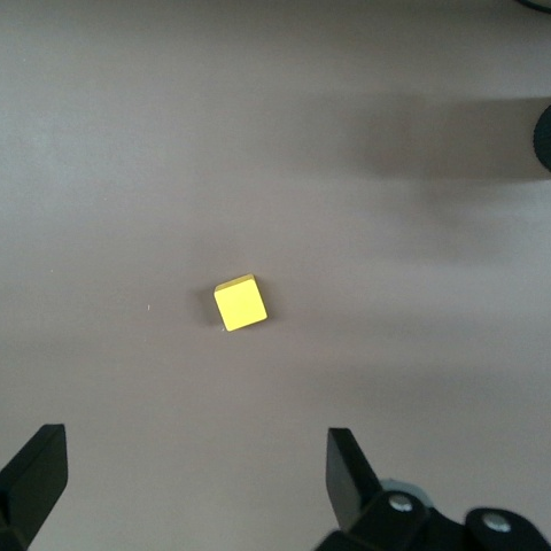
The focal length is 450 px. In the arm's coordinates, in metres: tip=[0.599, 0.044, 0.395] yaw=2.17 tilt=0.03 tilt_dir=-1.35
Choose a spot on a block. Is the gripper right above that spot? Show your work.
Block: at (239, 303)
Going straight down, the gripper lands at: (226, 297)
Offset right in the picture ≈ 0.014 m
Offset up in the picture ≈ -0.006 m
Picture right, in the arm's axes = (cos(yaw), sin(yaw)) = (cos(2.17), sin(2.17)) = (-0.564, 0.826)
Picture up, in the arm's axes = (-sin(yaw), cos(yaw)) = (-0.826, -0.564)
Move = offset right × picture right + offset up × picture up = 0.014 × (-0.564, 0.826) + (-0.006) × (-0.826, -0.564) = (-0.003, 0.015) m
Goal = tip + move = (0.599, 0.044) + (-0.003, 0.015) = (0.596, 0.059) m
Length of the move = √((-0.003)² + 0.015²) = 0.015 m
Lined up (within 0.02 m)? 0.015 < 0.02, so yes
